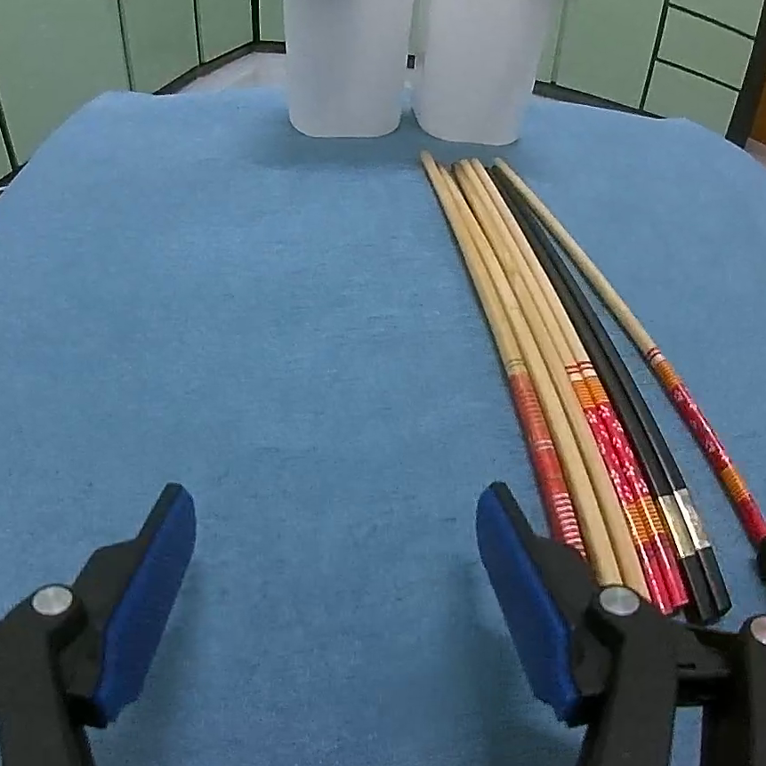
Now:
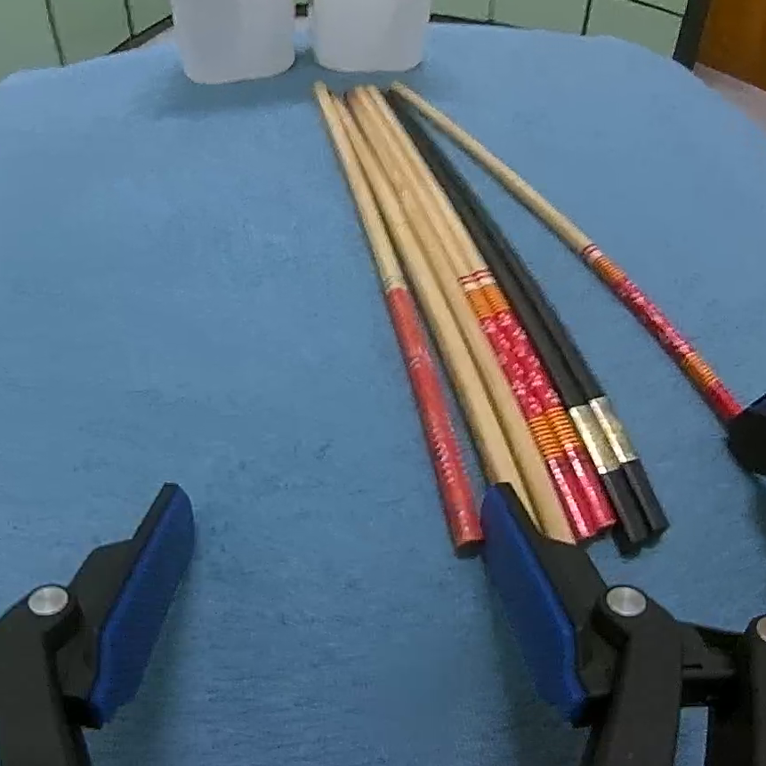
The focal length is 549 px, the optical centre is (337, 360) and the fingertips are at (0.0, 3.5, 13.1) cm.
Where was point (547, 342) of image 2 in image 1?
[641, 435]
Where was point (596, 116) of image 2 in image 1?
[676, 209]
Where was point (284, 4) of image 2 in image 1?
[397, 66]
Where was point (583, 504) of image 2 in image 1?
[663, 586]
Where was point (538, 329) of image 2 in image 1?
[633, 422]
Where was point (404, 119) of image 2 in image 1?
[508, 199]
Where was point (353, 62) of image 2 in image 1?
[456, 132]
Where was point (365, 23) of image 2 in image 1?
[471, 95]
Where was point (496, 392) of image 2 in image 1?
[597, 480]
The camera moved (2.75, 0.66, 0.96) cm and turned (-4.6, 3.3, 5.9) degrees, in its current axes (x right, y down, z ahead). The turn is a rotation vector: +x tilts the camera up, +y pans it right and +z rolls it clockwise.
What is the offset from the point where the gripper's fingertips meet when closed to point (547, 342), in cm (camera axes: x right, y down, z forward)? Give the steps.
Same point in image 1: (641, 435)
Lens distortion: too large to triangulate
Depth ≈ 14.7 cm
Right of the camera ≈ 5.9 cm
Down from the camera ≈ -0.5 cm
Offset = (right, down, depth) - fingertips = (5.9, -0.5, 14.7) - (0.0, 3.5, 13.1) = (5.9, -4.0, 1.6) cm
Between the fingers? no
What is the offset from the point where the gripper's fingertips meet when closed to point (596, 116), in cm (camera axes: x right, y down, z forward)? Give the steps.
Same point in image 1: (676, 209)
Lens distortion: too large to triangulate
Depth ≈ 25.7 cm
Right of the camera ≈ 14.3 cm
Down from the camera ≈ -13.5 cm
Offset = (right, down, depth) - fingertips = (14.3, -13.5, 25.7) - (0.0, 3.5, 13.1) = (14.3, -17.0, 12.6) cm
Between the fingers? no
